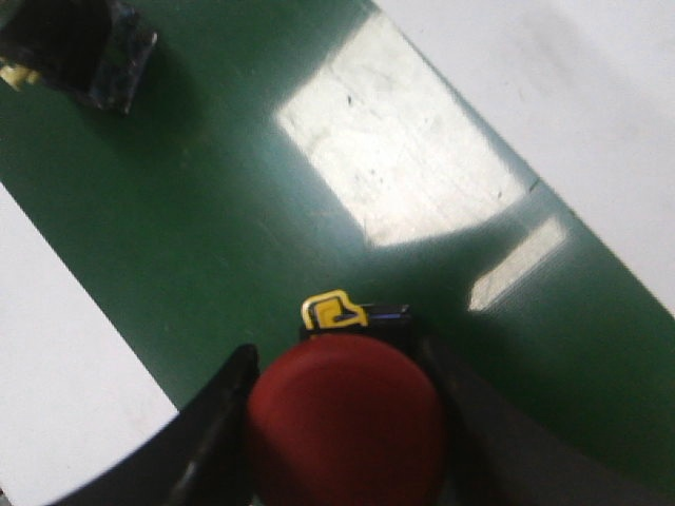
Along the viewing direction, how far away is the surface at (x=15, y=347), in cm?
28 cm from the camera.
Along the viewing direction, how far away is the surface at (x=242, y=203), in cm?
19 cm from the camera.
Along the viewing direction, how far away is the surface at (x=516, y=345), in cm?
17 cm from the camera.
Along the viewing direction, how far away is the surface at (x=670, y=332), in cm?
16 cm from the camera.
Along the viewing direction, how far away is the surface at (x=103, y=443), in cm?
27 cm from the camera.
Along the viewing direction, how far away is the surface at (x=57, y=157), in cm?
20 cm from the camera.
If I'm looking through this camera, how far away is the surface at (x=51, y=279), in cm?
The surface at (x=51, y=279) sits about 27 cm away.
